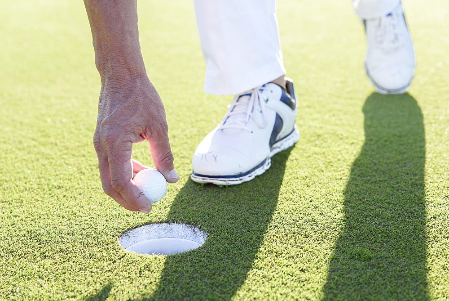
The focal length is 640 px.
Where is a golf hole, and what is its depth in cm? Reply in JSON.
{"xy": [162, 239], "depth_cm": 81.5}
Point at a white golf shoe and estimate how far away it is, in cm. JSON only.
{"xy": [248, 137], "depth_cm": 93.2}
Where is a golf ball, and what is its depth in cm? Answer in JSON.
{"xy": [151, 184], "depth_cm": 76.5}
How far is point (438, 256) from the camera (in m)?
0.73
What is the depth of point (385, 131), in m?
1.03
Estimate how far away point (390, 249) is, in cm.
74.8
